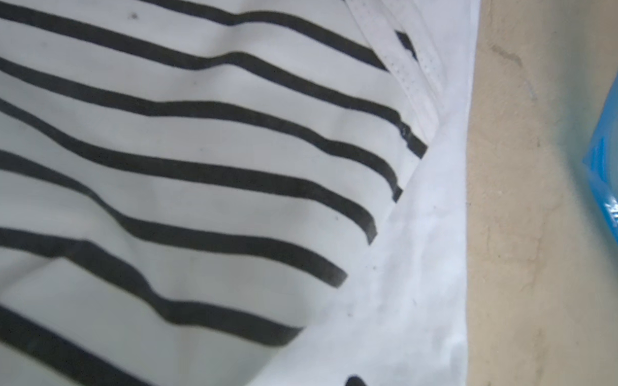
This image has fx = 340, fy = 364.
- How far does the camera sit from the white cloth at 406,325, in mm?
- Its depth is about 142 millimetres.
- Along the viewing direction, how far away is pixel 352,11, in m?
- Around 0.132 metres.
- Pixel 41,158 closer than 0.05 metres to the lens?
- No
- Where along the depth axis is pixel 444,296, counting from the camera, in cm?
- Looks like 14.9 centimetres.
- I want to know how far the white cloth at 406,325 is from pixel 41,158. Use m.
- Around 0.141 metres.
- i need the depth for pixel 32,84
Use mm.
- Pixel 32,84 sits about 98 millimetres away.
